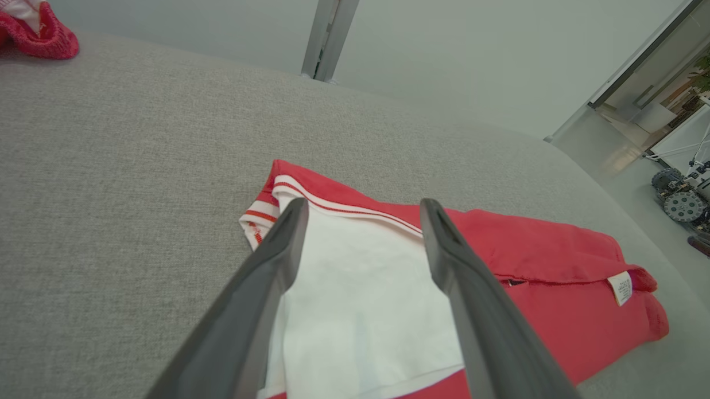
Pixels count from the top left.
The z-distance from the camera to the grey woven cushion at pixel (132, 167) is 18.4 cm.
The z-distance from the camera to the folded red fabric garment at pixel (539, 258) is 26.7 cm.
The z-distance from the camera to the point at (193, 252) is 16.5 cm.
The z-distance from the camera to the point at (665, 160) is 264.6 cm.
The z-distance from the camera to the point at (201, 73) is 28.6 cm.
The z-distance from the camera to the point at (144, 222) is 16.5 cm.
